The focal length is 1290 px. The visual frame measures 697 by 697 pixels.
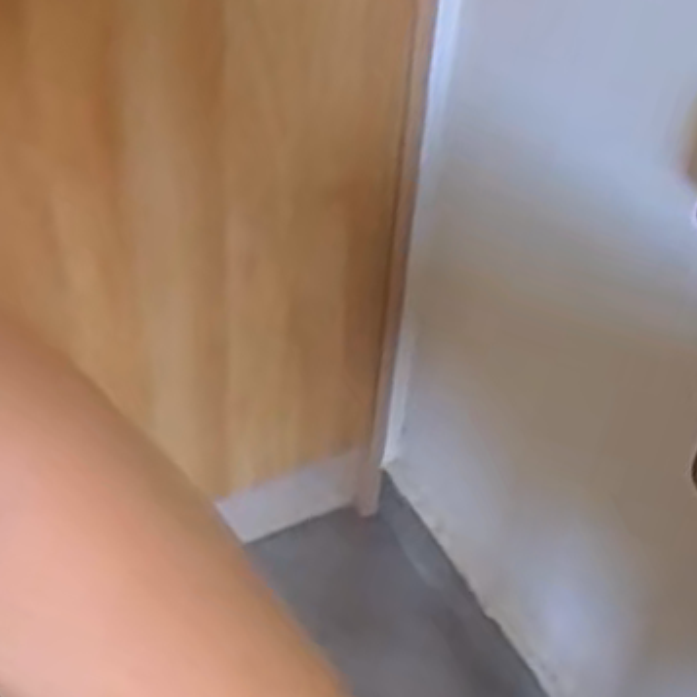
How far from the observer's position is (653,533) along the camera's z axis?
1077 mm

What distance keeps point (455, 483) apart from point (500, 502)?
73mm

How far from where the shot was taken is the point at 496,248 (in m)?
1.124

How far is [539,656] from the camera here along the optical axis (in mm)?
1252

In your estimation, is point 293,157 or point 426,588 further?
point 426,588

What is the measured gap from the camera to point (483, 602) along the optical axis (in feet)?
4.315

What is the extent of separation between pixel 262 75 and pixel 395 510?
587 millimetres

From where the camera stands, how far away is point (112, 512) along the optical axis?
1.075 feet

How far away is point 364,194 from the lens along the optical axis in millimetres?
1099

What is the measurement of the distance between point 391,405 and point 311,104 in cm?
43.2

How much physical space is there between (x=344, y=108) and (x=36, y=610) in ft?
2.453

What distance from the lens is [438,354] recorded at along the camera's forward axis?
127.2 centimetres

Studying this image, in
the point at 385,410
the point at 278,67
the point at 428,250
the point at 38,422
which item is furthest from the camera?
the point at 385,410

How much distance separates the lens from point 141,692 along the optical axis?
1.092ft

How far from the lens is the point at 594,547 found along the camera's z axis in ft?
3.781

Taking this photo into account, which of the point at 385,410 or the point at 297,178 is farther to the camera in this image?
the point at 385,410

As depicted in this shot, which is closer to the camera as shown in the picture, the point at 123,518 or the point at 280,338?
the point at 123,518

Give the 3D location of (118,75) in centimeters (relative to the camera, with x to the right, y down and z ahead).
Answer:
(-16.2, -19.2, 91.2)

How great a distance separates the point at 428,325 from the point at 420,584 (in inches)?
11.84

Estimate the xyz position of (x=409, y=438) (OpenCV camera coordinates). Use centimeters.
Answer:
(6.3, 9.4, 134.9)

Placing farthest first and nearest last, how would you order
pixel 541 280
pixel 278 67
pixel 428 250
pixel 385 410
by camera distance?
pixel 385 410, pixel 428 250, pixel 541 280, pixel 278 67

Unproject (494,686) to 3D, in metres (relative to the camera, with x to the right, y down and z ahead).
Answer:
(0.149, 0.343, 1.305)

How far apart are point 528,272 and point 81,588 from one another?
80.8cm
